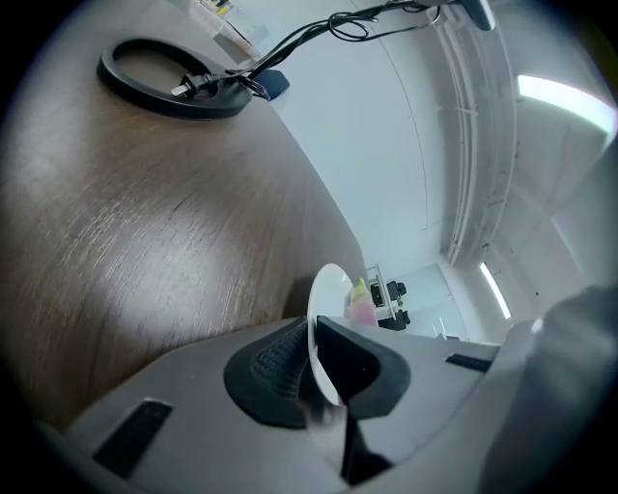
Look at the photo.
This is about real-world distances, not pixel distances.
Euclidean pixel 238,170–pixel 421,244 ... 4.26 m.
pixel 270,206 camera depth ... 0.15 m.
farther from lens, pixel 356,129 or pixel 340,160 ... Pixel 340,160.
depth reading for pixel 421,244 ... 3.23 m.
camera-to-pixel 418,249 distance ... 3.35 m.
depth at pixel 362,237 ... 3.07 m.
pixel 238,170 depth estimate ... 0.12 m.
